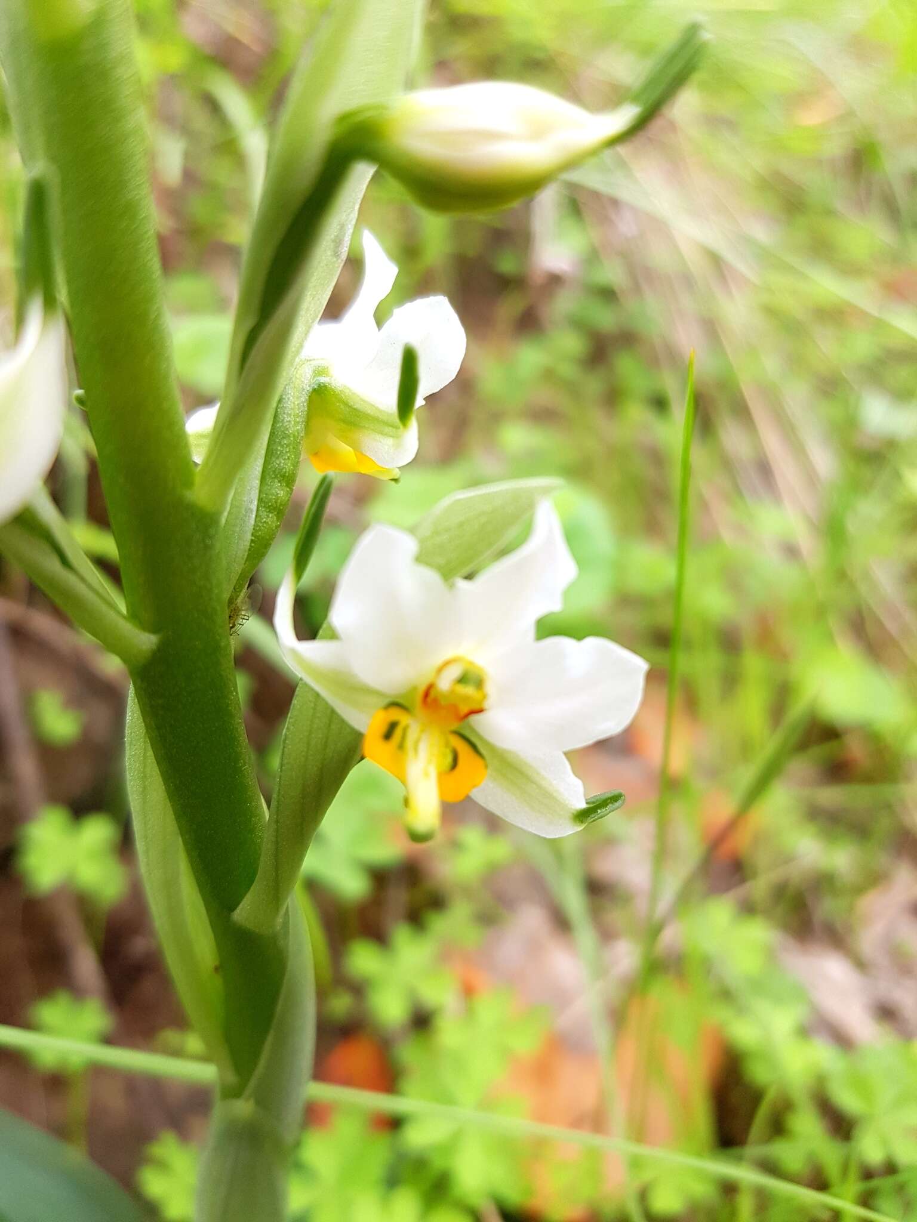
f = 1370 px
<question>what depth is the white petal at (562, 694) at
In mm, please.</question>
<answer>92</answer>
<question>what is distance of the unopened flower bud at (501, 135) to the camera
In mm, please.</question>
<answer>81</answer>
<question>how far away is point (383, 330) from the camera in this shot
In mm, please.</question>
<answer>110</answer>
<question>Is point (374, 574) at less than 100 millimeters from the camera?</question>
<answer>yes</answer>
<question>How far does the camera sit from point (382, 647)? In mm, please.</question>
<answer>90</answer>
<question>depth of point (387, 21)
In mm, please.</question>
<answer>91</answer>
